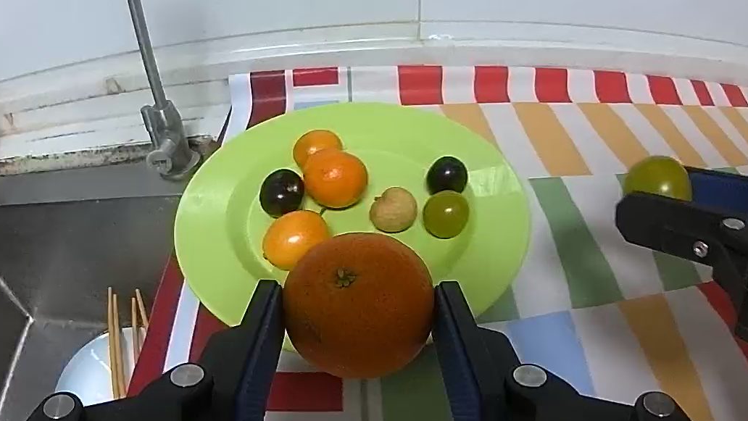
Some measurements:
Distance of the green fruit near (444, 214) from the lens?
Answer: The camera is 25.2 cm from the green fruit near (444, 214).
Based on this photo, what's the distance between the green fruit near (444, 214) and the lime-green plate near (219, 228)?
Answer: Approximately 13.7 cm.
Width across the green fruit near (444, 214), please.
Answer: It measures about 2.7 cm.
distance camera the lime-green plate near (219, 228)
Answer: I'd estimate 26.7 cm.
